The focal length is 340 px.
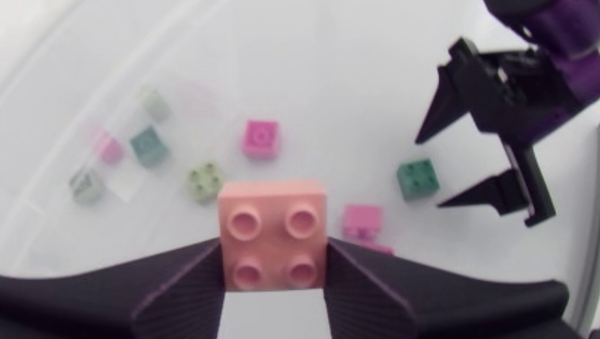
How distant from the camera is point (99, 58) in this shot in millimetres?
404

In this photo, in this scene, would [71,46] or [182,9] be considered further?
[71,46]

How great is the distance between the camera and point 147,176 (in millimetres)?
325

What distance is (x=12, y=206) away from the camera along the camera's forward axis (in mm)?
317

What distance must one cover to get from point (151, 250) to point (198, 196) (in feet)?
0.244

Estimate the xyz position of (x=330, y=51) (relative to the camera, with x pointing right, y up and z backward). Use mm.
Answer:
(37, 140, -380)

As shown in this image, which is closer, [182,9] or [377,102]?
[182,9]

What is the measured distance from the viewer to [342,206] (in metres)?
0.306

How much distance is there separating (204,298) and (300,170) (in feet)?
0.813

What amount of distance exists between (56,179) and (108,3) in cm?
33.2

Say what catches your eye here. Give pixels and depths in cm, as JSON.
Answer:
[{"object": "orange duplo brick", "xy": [275, 231], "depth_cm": 9.1}]

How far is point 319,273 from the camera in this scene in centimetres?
9.5

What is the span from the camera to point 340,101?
350 mm

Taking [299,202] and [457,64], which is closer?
[299,202]

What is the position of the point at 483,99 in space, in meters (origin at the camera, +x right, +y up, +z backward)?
(0.131, 0.047, -0.208)

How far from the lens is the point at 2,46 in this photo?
37.6cm

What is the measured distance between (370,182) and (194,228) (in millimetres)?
172

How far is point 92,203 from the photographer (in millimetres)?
316
